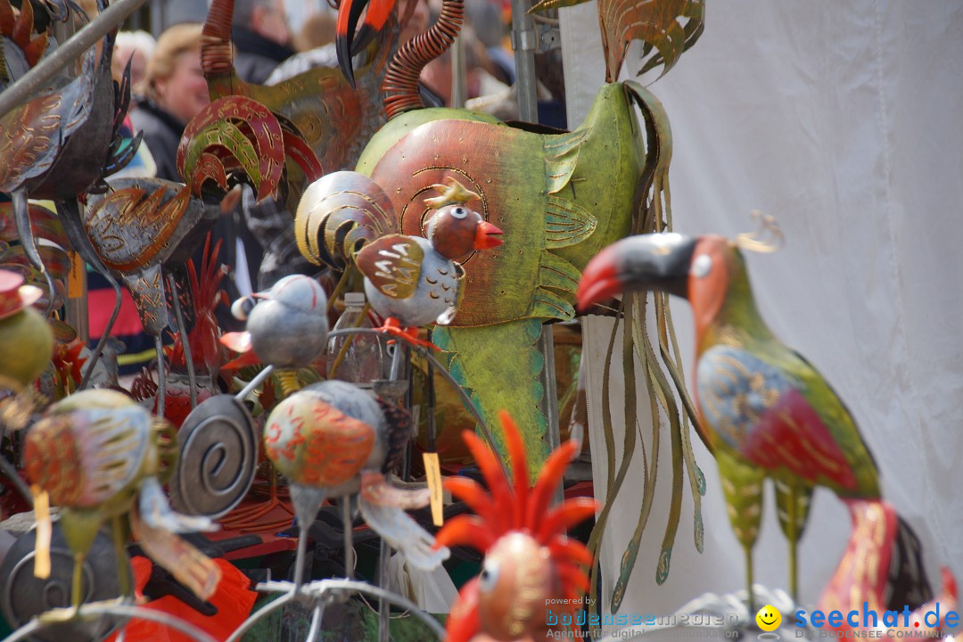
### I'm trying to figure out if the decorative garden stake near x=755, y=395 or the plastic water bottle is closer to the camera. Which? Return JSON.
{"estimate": "decorative garden stake"}

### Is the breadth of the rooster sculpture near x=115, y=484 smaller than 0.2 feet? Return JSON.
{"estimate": false}

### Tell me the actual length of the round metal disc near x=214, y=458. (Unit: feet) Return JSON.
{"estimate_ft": 0.4}

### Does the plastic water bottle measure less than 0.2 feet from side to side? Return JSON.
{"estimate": false}

